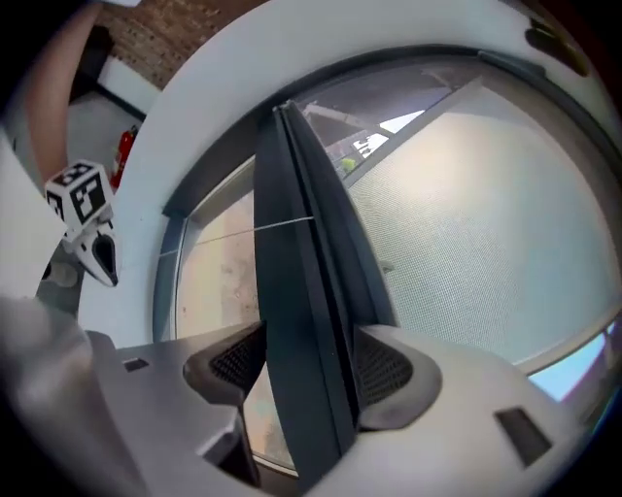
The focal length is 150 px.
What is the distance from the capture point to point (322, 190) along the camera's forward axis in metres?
0.14

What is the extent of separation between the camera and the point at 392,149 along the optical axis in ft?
1.46

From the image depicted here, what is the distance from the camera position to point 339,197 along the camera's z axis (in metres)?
0.13

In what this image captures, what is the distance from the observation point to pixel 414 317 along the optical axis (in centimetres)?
34.1

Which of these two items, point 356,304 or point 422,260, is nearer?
point 356,304

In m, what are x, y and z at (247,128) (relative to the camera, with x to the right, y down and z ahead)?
(-0.194, -0.376, 0.356)

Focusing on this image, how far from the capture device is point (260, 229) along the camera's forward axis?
0.597 feet

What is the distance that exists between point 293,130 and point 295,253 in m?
0.22

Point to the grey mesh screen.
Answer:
(466, 233)

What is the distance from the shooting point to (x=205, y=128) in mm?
328

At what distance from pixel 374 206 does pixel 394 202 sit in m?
0.07

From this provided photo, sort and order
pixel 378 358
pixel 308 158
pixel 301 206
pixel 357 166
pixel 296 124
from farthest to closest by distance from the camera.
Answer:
1. pixel 357 166
2. pixel 296 124
3. pixel 308 158
4. pixel 301 206
5. pixel 378 358

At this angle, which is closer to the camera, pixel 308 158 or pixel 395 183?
pixel 308 158

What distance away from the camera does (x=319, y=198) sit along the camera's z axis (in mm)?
144

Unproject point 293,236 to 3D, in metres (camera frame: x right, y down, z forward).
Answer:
(-0.017, -0.014, 0.143)

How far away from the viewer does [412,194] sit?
396mm

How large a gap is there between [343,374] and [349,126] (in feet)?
1.92

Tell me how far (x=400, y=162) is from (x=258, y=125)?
48.4 centimetres
